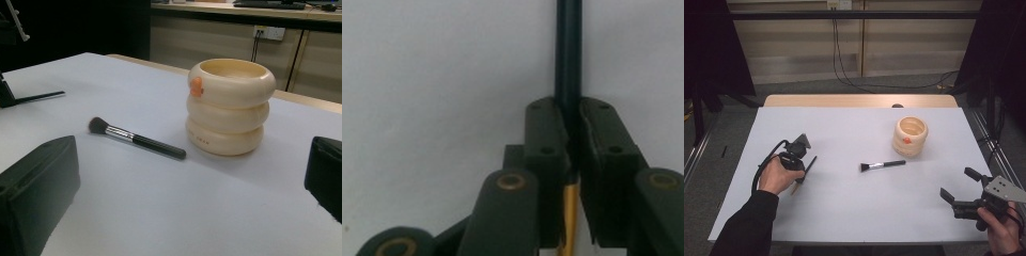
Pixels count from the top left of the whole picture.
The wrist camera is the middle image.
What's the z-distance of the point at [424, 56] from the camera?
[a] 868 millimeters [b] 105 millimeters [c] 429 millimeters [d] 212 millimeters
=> b
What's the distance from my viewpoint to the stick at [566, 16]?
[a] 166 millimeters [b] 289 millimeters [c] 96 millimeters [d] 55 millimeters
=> c
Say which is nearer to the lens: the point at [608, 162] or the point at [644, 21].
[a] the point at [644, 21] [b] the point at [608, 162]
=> b
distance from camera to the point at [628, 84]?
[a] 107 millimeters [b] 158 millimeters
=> a
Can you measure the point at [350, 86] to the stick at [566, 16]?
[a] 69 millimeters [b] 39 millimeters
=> a
